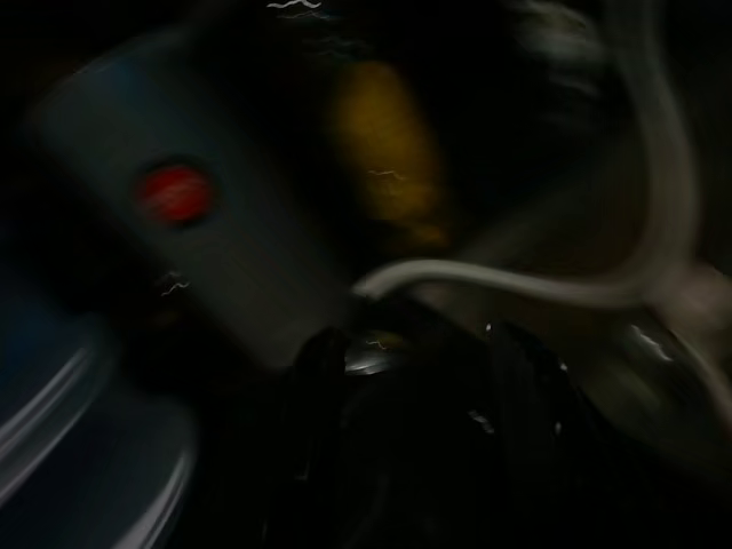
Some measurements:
1. Report the depth value at the point at [416, 232].
43.1 cm.
2. what is distance of the point at [406, 117] to the camera
41.3 cm.
3. Which is closer to where the photo was taken from, the point at [164, 185] or the point at [520, 398]?
The point at [520, 398].
4. What's the distance to the point at [350, 307] from the camera position?
38.4 cm.
5. Estimate the distance between the camera and the point at [165, 193].
29.0 cm.
